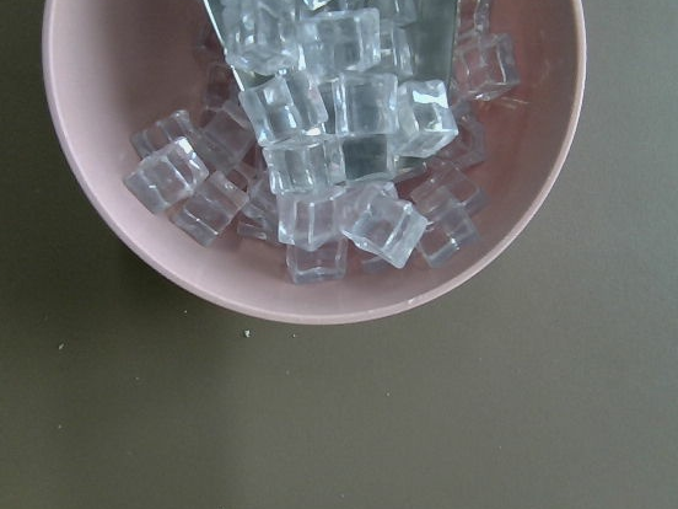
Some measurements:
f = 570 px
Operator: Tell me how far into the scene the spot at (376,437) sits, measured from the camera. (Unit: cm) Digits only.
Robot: 31.9
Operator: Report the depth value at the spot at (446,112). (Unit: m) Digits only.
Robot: 0.215
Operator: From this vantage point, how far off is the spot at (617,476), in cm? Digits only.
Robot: 32.9
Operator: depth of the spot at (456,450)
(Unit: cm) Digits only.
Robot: 32.2
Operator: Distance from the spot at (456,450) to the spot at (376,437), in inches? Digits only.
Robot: 1.8
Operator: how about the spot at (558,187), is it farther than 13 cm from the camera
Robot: Yep
